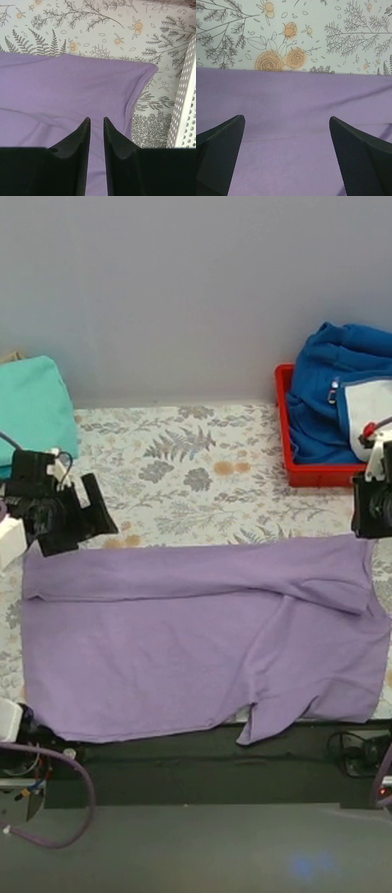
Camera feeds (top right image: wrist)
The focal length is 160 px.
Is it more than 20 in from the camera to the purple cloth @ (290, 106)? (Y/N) N.
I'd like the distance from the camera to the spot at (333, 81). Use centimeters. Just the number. 27.5
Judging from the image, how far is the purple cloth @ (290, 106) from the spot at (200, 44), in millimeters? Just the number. 145
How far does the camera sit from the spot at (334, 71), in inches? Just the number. 10.6
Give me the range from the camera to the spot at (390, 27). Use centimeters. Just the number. 29.6
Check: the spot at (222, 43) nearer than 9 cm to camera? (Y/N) N.
